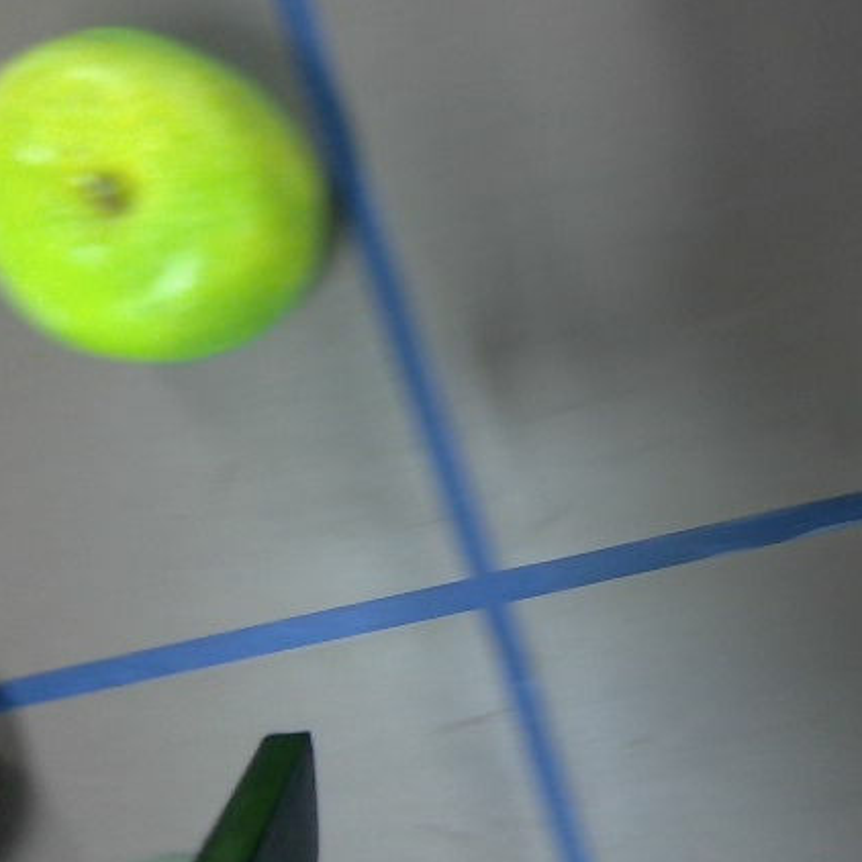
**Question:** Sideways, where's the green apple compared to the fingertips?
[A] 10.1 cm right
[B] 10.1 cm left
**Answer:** [B]

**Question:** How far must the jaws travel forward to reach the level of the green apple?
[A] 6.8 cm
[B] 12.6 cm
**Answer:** [A]

